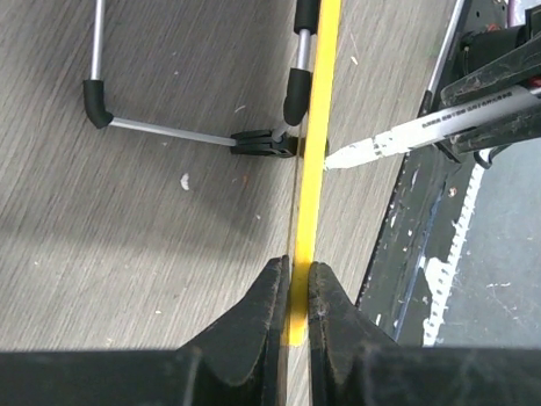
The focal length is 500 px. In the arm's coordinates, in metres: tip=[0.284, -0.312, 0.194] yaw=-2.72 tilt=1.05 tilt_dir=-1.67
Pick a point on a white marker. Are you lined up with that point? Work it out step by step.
White marker: at (428, 130)
Where the gripper would land if lowered straight down: (94, 237)
Error right in the image ≈ 0.052 m
Error up in the image ≈ 0.045 m
Image right, in the arm's axes = (cos(yaw), sin(yaw)) = (cos(-2.72), sin(-2.72)) = (-0.912, -0.409)
Image up, in the arm's axes = (-sin(yaw), cos(yaw)) = (0.409, -0.912)
Move = error right × image right + error up × image up = 0.052 × (-0.912, -0.409) + 0.045 × (0.409, -0.912) = (-0.029, -0.062) m
Target = tip + move = (0.284, -0.312) + (-0.029, -0.062) = (0.255, -0.374) m
Length of the move = √((-0.029)² + (-0.062)²) = 0.068 m
Lined up (within 0.02 m)? 0.068 ≥ 0.02, so no
